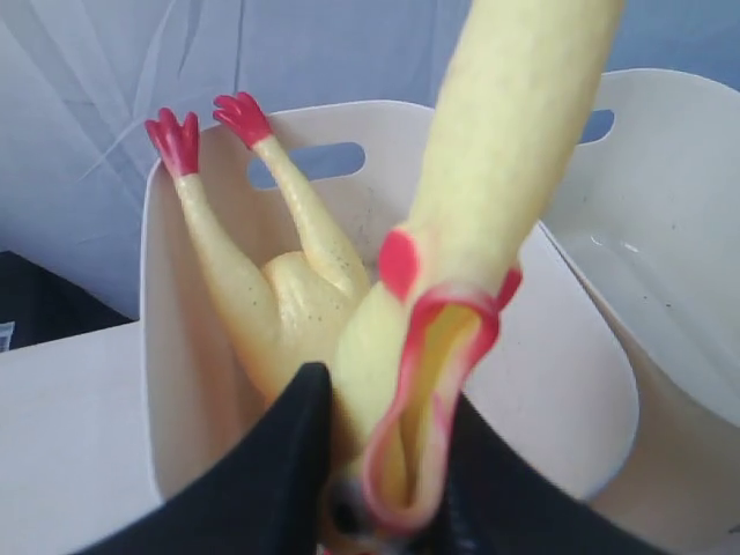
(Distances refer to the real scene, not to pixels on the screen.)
Going straight from pixel x=235, y=256 to pixel x=581, y=164 covers 261 millimetres.
From where the picture was taken, pixel x=317, y=453 is about 84 millimetres away.
The z-distance from the camera to pixel x=94, y=495 is 321 millimetres.
The distance between the lens and pixel x=118, y=41 is 413 millimetres.
The segment joining pixel x=317, y=453 and pixel x=94, y=495 has a length of 298 millimetres.
The estimated depth of pixel x=581, y=164 from the camera is 412 millimetres.
